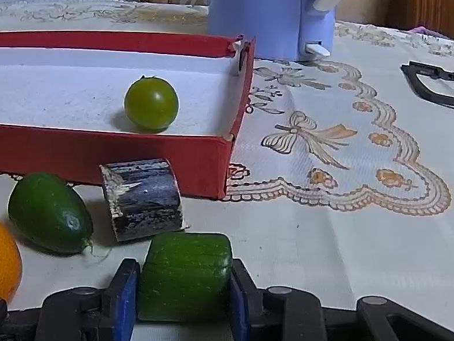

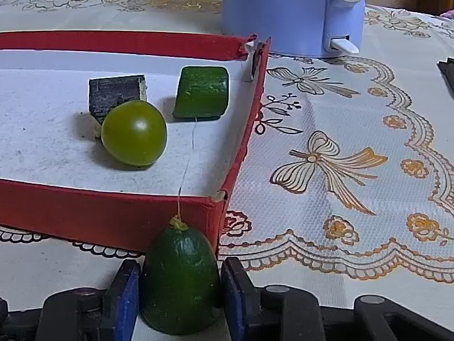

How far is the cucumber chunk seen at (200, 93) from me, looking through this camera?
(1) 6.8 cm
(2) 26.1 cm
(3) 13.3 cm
2
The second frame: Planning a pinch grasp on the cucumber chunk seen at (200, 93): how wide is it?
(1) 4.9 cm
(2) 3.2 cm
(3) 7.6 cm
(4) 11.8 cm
2
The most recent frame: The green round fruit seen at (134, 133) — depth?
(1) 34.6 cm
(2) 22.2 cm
2
